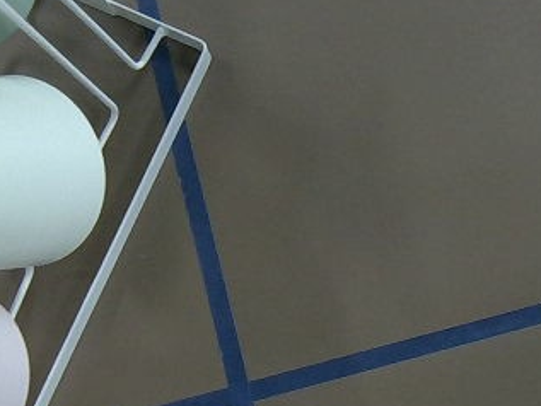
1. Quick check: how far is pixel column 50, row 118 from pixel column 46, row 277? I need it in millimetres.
125
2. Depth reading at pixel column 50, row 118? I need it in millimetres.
307
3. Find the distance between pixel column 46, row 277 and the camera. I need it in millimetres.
408
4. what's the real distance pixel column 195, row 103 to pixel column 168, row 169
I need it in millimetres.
37
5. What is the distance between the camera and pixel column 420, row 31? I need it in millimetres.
418
